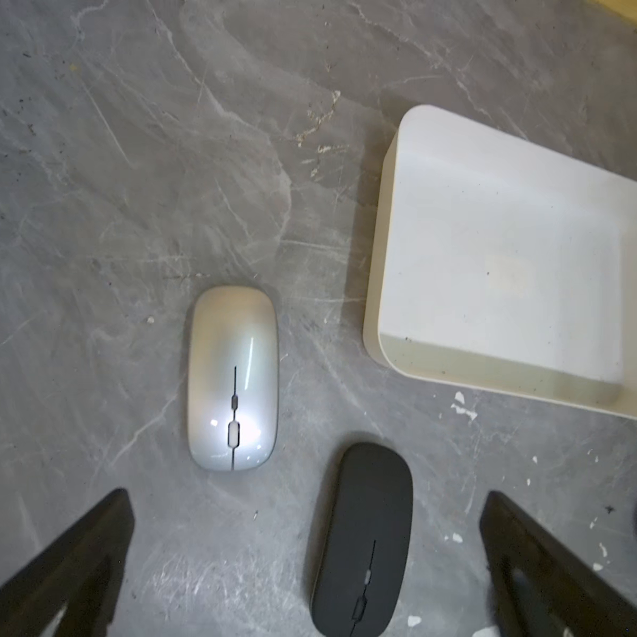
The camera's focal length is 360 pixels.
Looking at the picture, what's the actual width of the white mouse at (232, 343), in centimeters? About 5.6 cm
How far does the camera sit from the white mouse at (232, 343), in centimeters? About 22.1 cm
